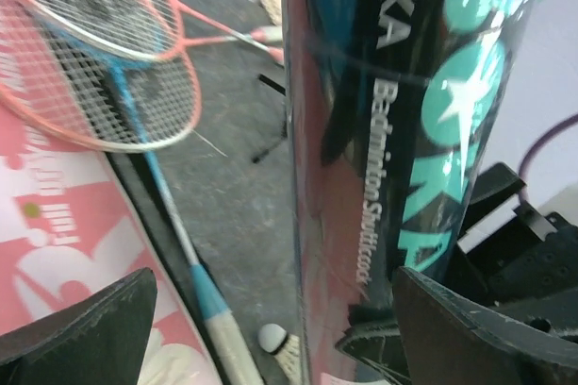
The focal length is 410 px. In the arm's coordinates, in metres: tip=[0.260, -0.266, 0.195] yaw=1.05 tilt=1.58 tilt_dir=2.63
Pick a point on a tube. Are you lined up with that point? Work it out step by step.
Tube: pixel (345, 226)
Going straight down, the gripper lands at: (274, 278)
Offset right in the picture ≈ -0.001 m
Offset up in the picture ≈ 0.006 m
Picture right, in the arm's axes = (cos(yaw), sin(yaw)) = (cos(1.05), sin(1.05)) = (0.498, 0.867)
Picture up, in the arm's axes = (-sin(yaw), cos(yaw)) = (-0.867, 0.498)
Move = offset right * picture right + offset up * picture up = -0.001 * (0.498, 0.867) + 0.006 * (-0.867, 0.498) = (-0.006, 0.002) m
New position = tip + move = (0.260, -0.266) + (-0.006, 0.002) = (0.254, -0.264) m
Distance to move = sqrt((-0.006)^2 + 0.002^2) = 0.006 m
Lined up (within 0.02 m)? 0.006 < 0.02, so yes
